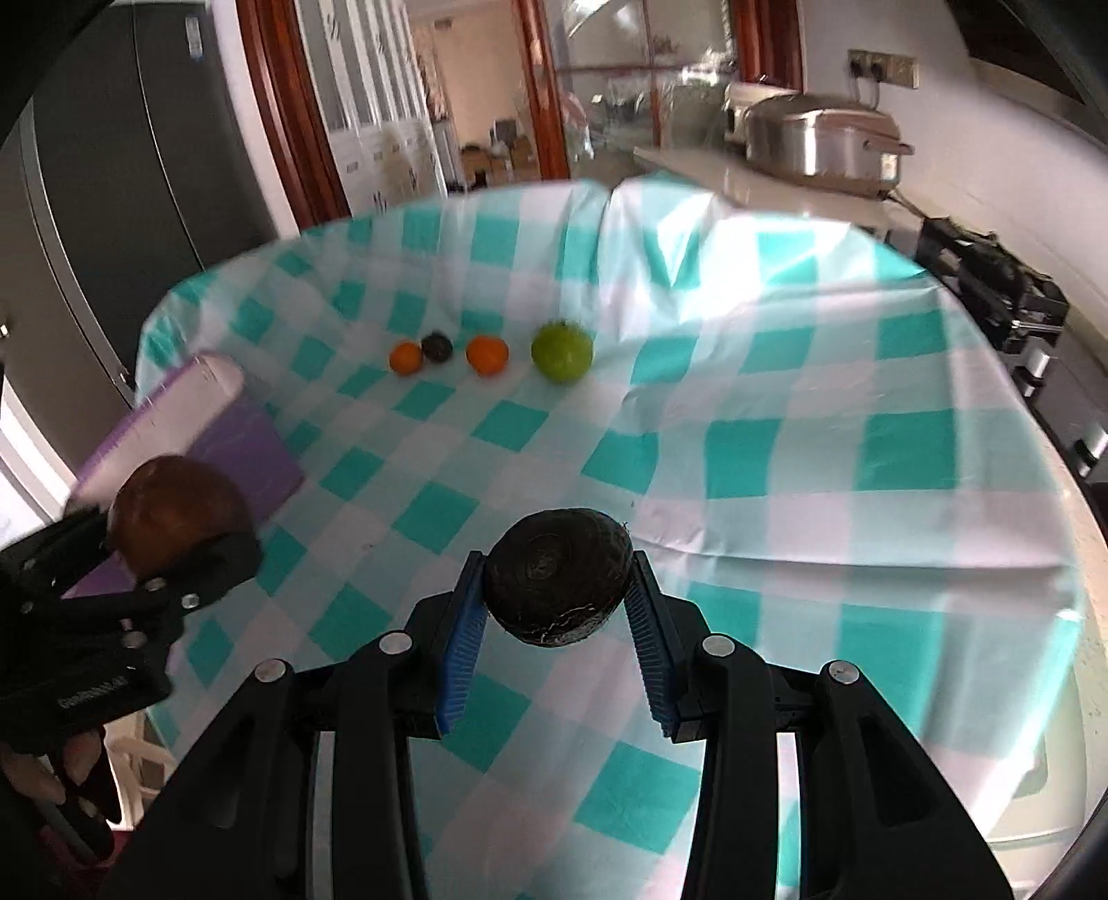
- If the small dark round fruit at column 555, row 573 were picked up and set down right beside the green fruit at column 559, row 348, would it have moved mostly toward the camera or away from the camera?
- away from the camera
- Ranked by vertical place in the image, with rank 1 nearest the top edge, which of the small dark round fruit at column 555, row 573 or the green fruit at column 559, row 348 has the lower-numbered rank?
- the green fruit
